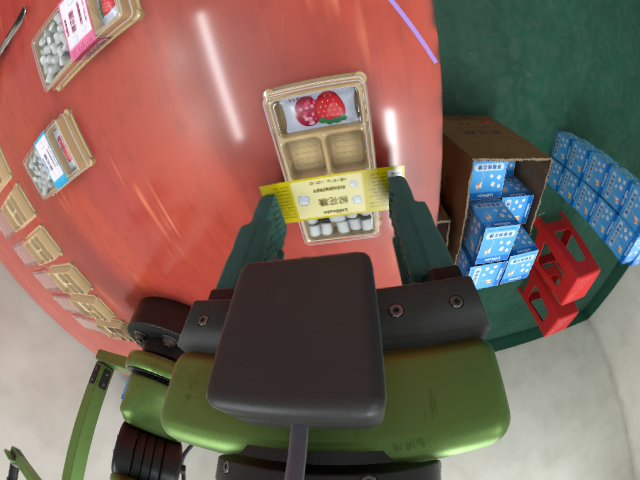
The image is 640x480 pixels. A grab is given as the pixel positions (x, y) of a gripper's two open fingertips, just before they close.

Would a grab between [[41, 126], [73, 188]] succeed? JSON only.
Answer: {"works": true}

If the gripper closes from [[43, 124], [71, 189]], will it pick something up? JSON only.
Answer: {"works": true}

